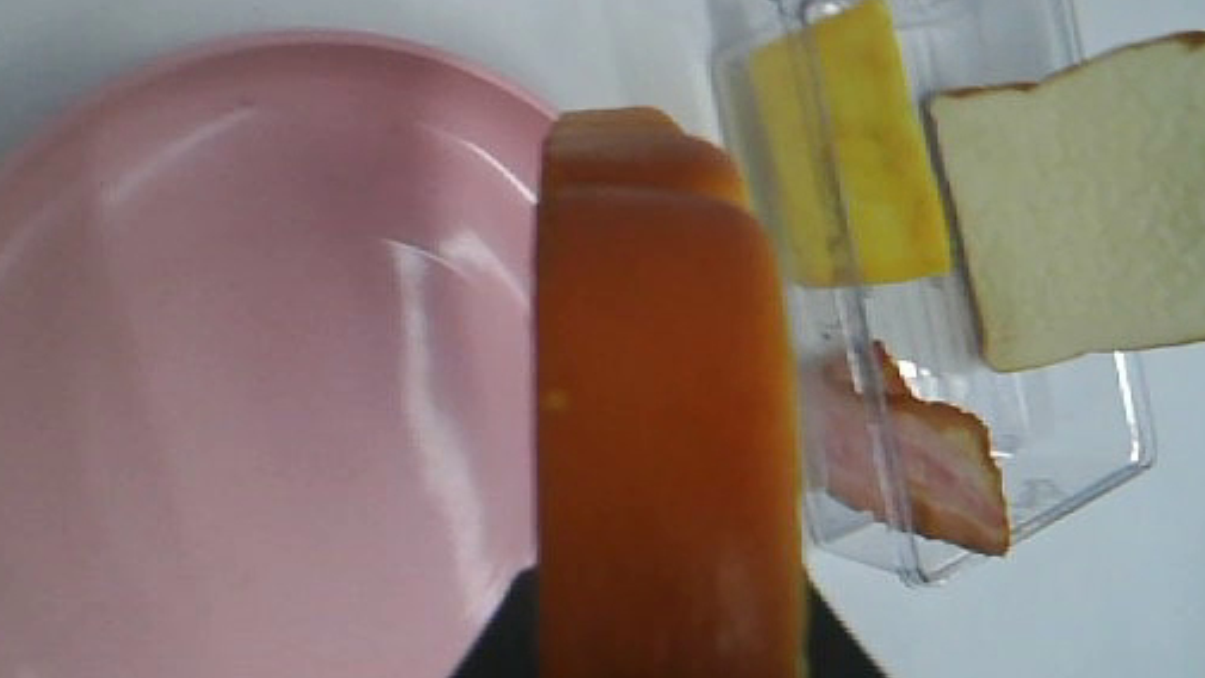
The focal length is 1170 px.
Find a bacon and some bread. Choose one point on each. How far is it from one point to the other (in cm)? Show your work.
Bacon: at (943, 445), depth ~ 33.6 cm
Bread: at (1175, 189), depth ~ 38.7 cm
Gap across the image ~ 11.8 cm
Depth gap = 38.7 - 33.6 = 5.1 cm
Distance = sqrt(gap across the image**2 + depth gap**2) = sqrt(11.8**2 + 5.1**2) = 12.9 cm
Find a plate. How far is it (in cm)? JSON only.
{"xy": [211, 354], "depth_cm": 28.9}
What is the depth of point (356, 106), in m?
0.30
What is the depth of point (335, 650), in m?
0.30
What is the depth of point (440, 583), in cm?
32.0
